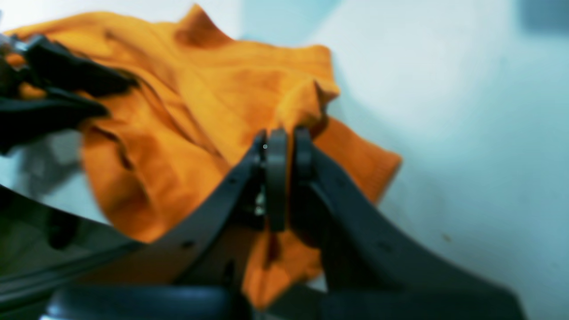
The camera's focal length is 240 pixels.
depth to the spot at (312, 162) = 9 centimeters
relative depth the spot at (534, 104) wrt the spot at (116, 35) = -8 centimeters
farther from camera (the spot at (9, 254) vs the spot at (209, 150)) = The spot at (9, 254)
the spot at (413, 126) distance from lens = 17 centimeters
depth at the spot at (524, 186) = 16 centimeters
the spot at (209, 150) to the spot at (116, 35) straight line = 16 centimeters
